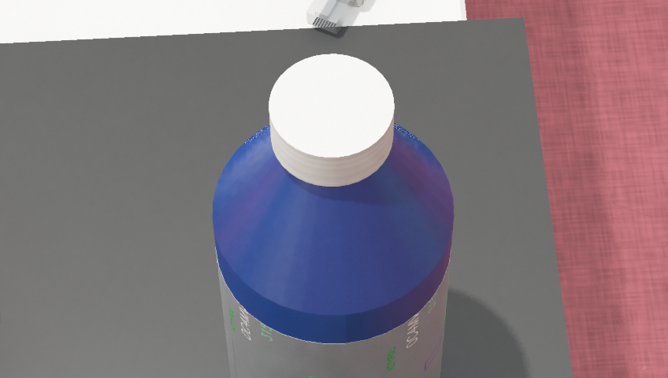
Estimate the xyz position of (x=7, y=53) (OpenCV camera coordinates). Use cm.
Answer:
(-11.3, -4.7, 65.8)

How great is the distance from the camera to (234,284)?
493 millimetres

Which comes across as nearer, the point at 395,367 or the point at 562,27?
the point at 395,367

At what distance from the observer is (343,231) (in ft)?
1.539

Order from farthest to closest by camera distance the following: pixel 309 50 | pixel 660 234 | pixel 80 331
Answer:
1. pixel 660 234
2. pixel 309 50
3. pixel 80 331

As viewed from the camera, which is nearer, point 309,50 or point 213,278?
point 213,278

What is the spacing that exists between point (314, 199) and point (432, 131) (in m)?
0.180

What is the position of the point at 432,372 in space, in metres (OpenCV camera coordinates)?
(0.028, 0.052, 0.544)

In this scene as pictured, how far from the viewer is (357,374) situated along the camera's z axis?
1.672 ft

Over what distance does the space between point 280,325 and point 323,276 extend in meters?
0.024

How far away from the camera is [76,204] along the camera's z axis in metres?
0.626

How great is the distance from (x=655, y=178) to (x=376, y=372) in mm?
864

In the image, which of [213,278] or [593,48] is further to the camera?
[593,48]

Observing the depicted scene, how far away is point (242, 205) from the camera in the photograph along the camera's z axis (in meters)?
0.482

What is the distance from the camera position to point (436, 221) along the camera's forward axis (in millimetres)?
487

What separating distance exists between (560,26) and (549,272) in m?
0.827

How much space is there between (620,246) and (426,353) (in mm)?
810

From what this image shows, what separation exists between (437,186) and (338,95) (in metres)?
0.048

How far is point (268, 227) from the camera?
0.475 meters

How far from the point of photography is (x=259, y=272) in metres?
0.481

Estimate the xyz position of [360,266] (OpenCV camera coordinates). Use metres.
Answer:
(0.007, 0.019, 0.474)

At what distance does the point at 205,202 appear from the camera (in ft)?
2.052

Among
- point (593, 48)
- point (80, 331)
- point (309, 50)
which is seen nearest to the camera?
point (80, 331)
